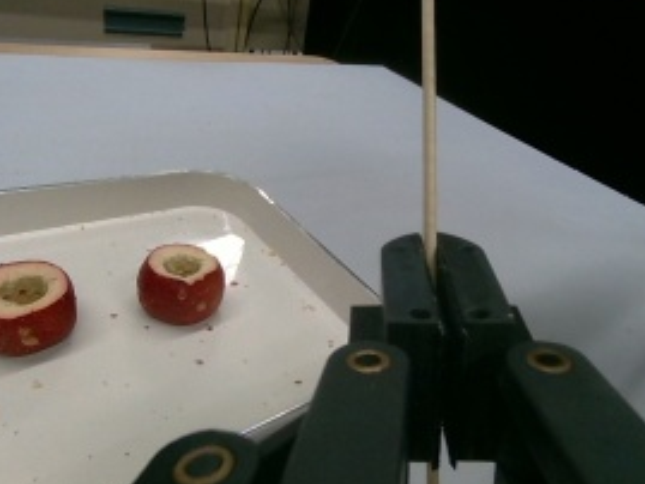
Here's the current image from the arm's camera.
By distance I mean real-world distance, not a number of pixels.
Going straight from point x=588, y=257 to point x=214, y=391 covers 25 cm.
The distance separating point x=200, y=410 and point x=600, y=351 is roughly 18 cm.
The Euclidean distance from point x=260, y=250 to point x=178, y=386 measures 9 cm.
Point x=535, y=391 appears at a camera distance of 6 cm.
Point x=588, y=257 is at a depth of 31 cm.
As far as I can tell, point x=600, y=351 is 24 cm from the camera.
